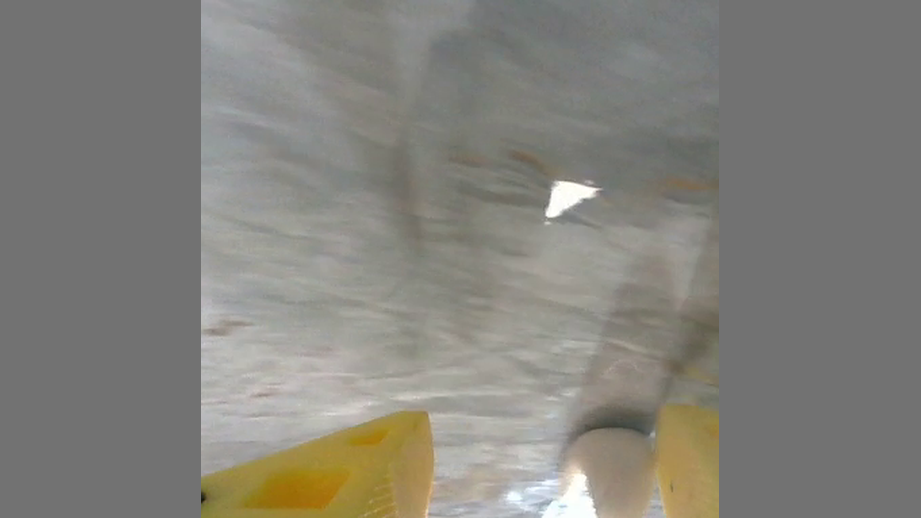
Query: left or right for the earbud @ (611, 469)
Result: right
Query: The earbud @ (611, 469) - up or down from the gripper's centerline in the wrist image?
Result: down
